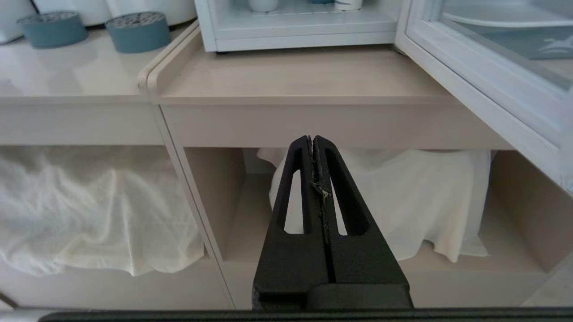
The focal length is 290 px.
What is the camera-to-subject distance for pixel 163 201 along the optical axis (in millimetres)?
756

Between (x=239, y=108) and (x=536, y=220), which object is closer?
(x=239, y=108)

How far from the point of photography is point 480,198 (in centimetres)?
69.8

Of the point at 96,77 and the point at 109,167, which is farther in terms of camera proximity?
the point at 109,167

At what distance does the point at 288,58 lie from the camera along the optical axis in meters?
0.520

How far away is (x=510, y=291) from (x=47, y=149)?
1341mm

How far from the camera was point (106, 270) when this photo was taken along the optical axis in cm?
84.1

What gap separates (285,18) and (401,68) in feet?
0.758

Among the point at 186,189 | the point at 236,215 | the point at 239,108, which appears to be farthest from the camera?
the point at 236,215

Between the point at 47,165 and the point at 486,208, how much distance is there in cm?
124.6

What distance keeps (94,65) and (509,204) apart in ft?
3.602

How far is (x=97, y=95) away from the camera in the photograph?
445 millimetres

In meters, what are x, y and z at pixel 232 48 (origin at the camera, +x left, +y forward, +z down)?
(0.100, 0.526, -0.202)

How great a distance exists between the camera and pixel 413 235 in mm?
721

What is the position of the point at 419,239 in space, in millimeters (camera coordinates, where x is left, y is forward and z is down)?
(-333, 729, 202)

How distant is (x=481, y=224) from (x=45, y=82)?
1077 millimetres

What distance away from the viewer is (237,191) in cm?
88.2

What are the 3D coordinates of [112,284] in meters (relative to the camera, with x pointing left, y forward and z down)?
(0.549, 0.899, 0.389)

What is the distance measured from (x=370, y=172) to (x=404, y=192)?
93 mm

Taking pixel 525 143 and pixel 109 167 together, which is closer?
pixel 525 143

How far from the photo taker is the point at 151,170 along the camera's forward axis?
29.36 inches

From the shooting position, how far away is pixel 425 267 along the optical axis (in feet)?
2.419

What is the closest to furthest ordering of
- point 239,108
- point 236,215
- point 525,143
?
point 525,143 < point 239,108 < point 236,215
